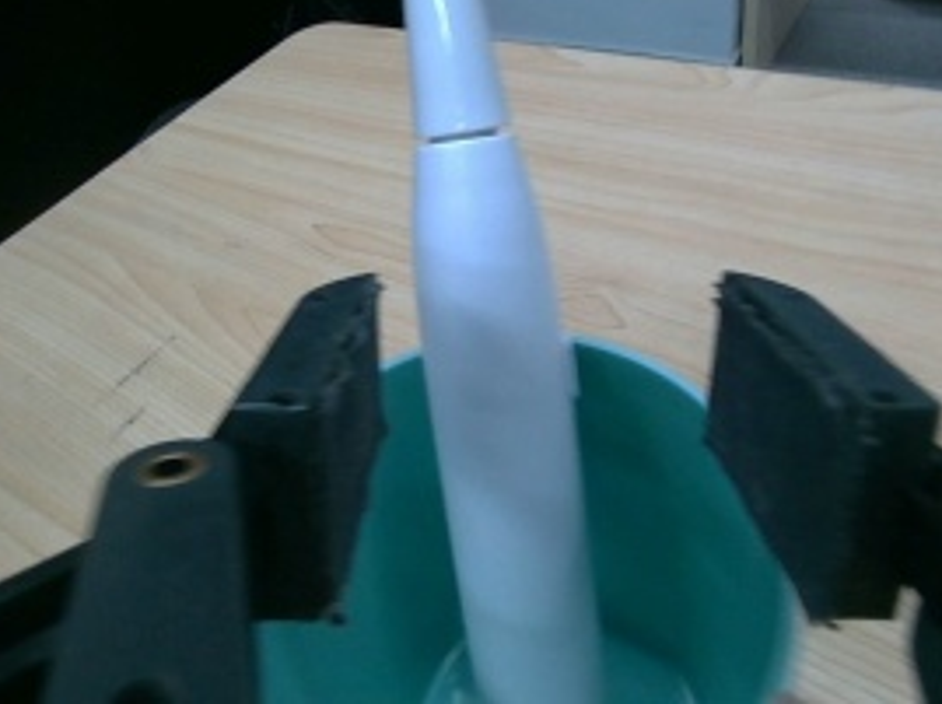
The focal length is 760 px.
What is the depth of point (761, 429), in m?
0.09
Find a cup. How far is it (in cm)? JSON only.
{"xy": [691, 562], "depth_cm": 16.8}
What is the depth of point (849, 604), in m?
0.07
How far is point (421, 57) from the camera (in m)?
0.13
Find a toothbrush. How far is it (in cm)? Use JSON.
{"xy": [488, 337], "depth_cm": 13.1}
